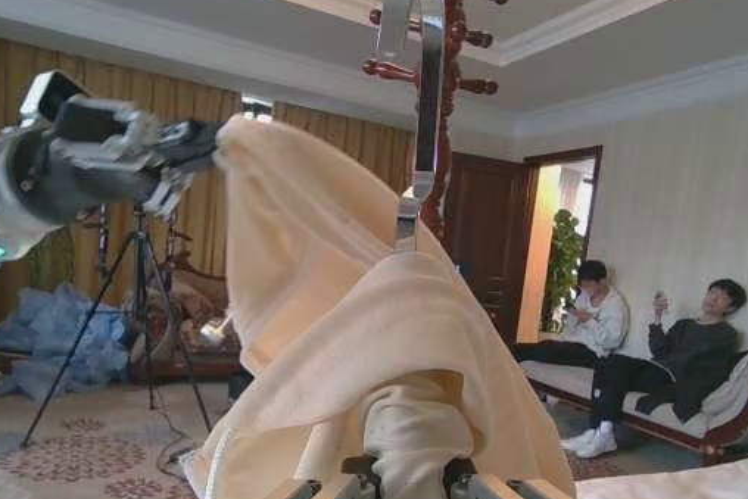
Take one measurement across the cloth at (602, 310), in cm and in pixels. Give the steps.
Actual span ≈ 45.3 cm
Endpoints: (586, 345), (612, 289)
Span in the image = √((612 − 586)² + (345 − 289)²) = 62 px
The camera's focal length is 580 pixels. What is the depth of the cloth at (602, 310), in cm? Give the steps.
Depth = focal length × actual span ÷ span in the image = 580 × 45.3 ÷ 62 = 423.8 cm
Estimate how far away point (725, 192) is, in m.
3.631
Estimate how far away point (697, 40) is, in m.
3.343
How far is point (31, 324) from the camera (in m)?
3.503
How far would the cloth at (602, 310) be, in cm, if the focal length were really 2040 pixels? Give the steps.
Depth = focal length × actual span ÷ span in the image = 2040 × 45.3 ÷ 62 = 1490.5 cm
